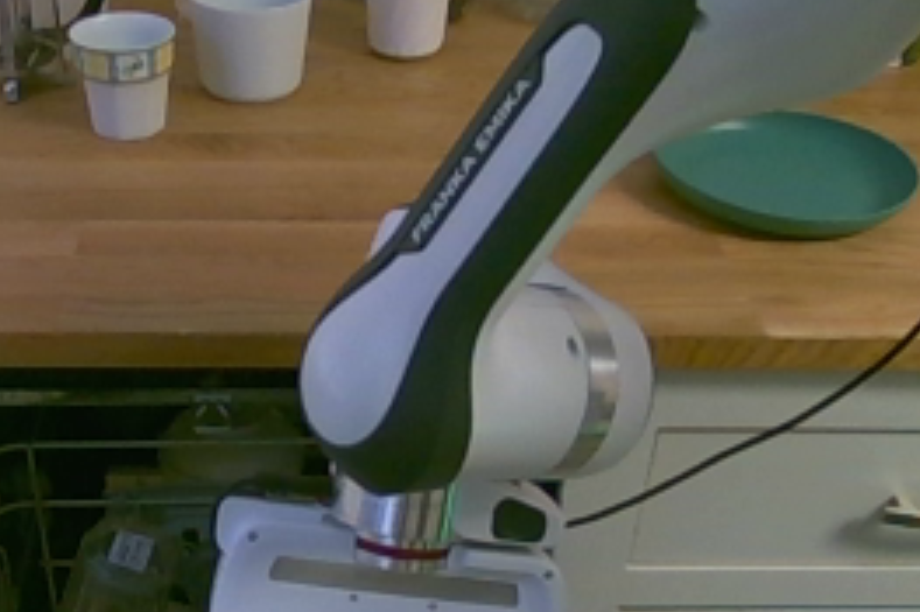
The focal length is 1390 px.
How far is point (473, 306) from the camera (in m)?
0.58
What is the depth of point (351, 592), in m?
0.77
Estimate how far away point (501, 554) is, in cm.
76.0
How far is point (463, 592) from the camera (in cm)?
77.8
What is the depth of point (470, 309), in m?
0.58
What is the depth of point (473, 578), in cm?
77.6
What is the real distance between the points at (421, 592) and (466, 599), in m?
0.03
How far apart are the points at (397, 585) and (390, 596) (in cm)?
0.7
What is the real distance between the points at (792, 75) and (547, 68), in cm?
9.4
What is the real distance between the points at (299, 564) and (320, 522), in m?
0.03
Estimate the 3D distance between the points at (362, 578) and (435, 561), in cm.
4.2
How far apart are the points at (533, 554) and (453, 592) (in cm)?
5.0
